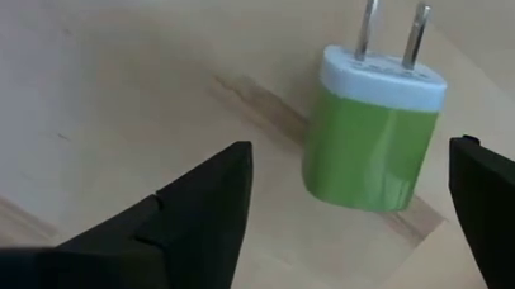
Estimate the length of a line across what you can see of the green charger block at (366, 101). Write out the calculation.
True size ≈ 3.2 cm
Endpoints: (319, 92), (438, 115)
Size in pixels = √((438 − 319)² + (115 − 92)²) = 121 px
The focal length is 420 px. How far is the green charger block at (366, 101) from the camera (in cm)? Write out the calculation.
Depth = focal length × true size ÷ size in pixels = 420 × 3.2 ÷ 121 = 11.1 cm
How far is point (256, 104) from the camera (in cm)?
12.9
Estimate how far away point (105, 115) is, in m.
0.125
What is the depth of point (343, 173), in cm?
11.0
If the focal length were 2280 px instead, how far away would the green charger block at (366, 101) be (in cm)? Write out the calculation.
Depth = focal length × true size ÷ size in pixels = 2280 × 3.2 ÷ 121 = 60.3 cm
